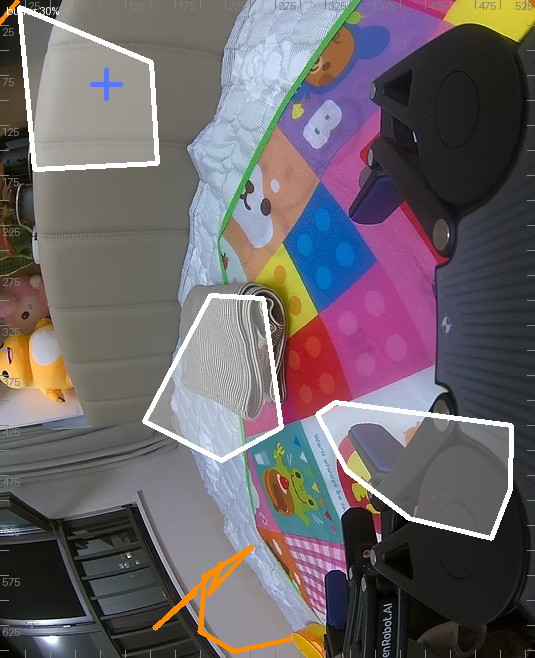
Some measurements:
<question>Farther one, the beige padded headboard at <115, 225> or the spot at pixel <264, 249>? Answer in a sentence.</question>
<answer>As for the beige padded headboard at <115, 225> and the spot at pixel <264, 249>, the farther away is the beige padded headboard at <115, 225>.</answer>
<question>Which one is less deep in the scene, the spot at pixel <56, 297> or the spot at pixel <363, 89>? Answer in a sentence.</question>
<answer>For the spot at pixel <56, 297> versus the spot at pixel <363, 89>, closer to the camera is the spot at pixel <363, 89>.</answer>
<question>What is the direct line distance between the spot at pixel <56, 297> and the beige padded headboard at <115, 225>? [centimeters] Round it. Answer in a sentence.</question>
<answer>The real-world distance between the spot at pixel <56, 297> and the beige padded headboard at <115, 225> is approximately 22 cm.</answer>
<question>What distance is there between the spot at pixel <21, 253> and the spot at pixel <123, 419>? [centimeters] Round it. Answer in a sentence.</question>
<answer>A straight line from the spot at pixel <21, 253> to the spot at pixel <123, 419> would be 64 cm long.</answer>
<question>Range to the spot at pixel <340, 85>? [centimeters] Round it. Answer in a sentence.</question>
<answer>Measured from the camera, the spot at pixel <340, 85> is 21 cm away.</answer>
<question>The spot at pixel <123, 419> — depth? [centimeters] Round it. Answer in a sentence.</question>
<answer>Along the camera's viewing axis, the spot at pixel <123, 419> is 91 cm out.</answer>
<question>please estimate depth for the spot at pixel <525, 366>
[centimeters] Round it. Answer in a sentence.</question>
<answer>Measured from the camera, the spot at pixel <525, 366> is 3 cm away.</answer>
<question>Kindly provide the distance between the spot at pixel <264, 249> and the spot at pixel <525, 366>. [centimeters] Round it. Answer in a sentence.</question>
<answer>Measured in 3D, the distance from the spot at pixel <264, 249> to the spot at pixel <525, 366> is 36 cm.</answer>
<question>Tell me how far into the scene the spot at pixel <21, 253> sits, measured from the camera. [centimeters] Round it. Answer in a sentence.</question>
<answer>The distance between the lens and the spot at pixel <21, 253> is 67 cm.</answer>
